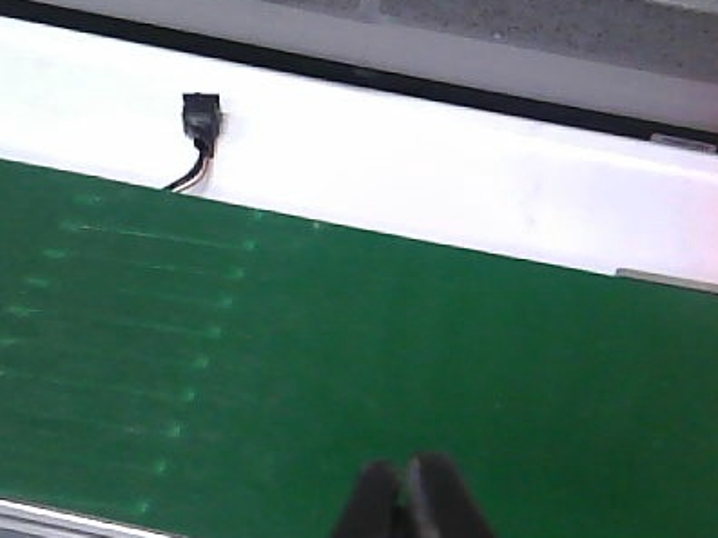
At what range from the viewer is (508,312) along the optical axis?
0.351m

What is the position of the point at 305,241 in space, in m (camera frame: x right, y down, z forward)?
(-0.022, -0.011, 0.371)

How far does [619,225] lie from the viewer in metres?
0.481

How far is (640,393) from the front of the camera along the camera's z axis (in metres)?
0.330

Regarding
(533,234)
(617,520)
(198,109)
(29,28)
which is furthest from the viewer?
(29,28)

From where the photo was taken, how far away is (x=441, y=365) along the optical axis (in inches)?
13.20

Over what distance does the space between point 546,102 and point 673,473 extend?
28.3 centimetres

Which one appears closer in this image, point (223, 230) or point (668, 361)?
point (668, 361)

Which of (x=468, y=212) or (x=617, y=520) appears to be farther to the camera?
(x=468, y=212)

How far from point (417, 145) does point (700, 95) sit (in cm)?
16.1

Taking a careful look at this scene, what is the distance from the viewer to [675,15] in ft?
1.489

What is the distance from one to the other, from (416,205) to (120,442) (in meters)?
0.228

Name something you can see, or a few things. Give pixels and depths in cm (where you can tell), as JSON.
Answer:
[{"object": "green belt", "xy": [370, 345], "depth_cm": 34.0}, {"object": "black cable plug", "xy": [198, 118]}]

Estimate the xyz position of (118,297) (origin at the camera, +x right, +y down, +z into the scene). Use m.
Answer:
(-0.093, 0.011, 0.351)

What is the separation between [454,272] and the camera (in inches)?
14.30

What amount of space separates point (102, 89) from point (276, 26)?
109 millimetres

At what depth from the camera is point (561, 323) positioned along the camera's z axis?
13.73 inches

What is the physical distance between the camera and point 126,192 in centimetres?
38.5
